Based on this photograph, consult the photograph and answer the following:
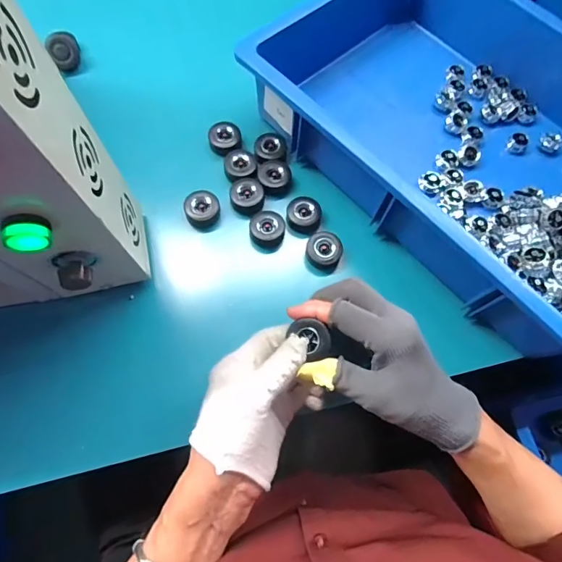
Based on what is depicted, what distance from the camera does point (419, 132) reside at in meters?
0.50

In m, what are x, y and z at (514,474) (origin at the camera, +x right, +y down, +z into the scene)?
(0.186, 0.154, 0.325)

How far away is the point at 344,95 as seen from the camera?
528 mm

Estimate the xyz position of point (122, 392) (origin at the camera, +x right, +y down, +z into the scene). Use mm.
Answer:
(-247, 175, 635)

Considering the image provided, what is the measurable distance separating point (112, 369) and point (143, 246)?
0.30 metres

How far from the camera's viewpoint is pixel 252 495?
29.9 cm

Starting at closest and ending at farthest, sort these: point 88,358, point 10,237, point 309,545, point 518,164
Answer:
1. point 10,237
2. point 309,545
3. point 518,164
4. point 88,358

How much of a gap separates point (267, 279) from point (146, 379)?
0.27 m

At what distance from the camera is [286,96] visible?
0.40 m

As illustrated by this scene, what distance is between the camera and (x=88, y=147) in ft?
0.97

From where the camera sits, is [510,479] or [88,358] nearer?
[510,479]

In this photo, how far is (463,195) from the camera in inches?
17.81

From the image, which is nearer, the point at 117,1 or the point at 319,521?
the point at 319,521

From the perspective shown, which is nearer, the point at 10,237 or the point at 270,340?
the point at 10,237

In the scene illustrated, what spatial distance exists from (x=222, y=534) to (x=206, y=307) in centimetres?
44.8

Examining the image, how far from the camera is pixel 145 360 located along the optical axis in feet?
2.18

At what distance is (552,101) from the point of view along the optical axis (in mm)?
501

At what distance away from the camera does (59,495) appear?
1124 mm

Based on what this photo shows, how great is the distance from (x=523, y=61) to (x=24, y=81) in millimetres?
542

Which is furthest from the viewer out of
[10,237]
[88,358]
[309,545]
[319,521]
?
[88,358]

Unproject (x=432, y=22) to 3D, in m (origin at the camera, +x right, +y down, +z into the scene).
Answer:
(0.203, -0.345, 0.544)

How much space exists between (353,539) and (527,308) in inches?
9.02

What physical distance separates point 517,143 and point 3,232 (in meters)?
0.52
